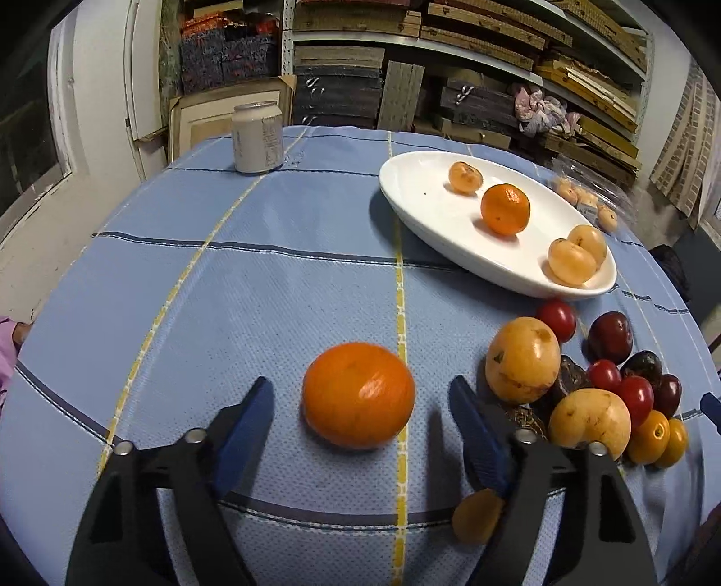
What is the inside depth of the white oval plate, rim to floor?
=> around 0.03 m
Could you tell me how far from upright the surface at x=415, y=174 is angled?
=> around 53°
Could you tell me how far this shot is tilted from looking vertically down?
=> around 43°
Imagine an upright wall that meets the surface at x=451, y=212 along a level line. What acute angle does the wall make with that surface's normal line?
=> around 1°
